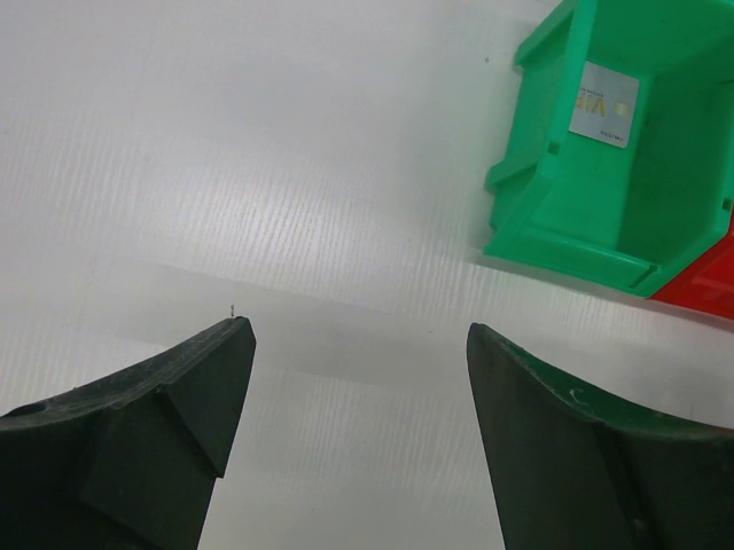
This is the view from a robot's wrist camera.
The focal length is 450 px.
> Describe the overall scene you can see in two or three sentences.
Two dark gripper fingers reach in from the bottom corners over a mostly empty, pale, smooth surface. At the upper right is a green plastic bin with a pale printed card inside. Part of something red shows next to the bin at the right edge.
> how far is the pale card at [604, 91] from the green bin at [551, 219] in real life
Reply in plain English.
Estimated: 10.5 cm.
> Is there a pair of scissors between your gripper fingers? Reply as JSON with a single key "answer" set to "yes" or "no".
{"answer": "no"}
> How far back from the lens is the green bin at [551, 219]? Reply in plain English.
Somewhere near 31.7 cm.
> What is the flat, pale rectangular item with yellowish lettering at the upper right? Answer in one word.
Card
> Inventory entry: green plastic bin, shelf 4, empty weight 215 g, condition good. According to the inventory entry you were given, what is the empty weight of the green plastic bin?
The entry lists its empty weight as 215 g.
